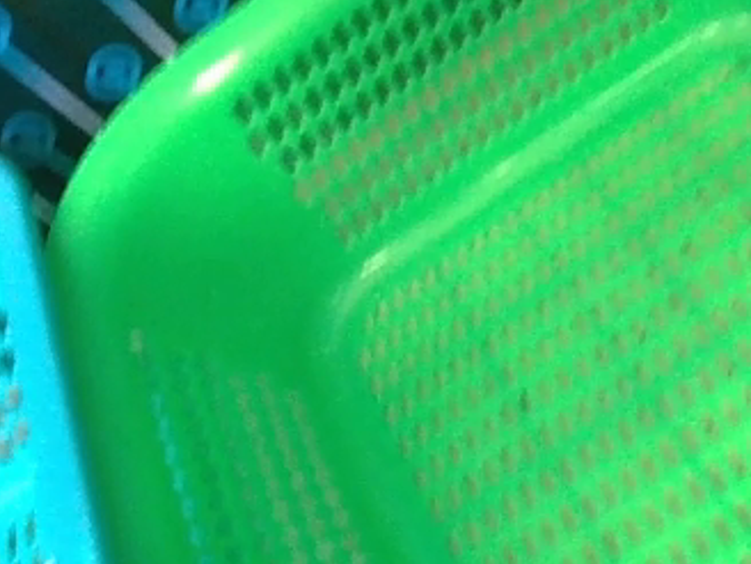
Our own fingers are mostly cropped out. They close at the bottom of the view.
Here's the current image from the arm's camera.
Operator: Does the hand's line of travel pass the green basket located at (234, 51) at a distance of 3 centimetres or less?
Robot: no
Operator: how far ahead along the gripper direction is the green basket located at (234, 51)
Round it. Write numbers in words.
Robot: eighteen centimetres
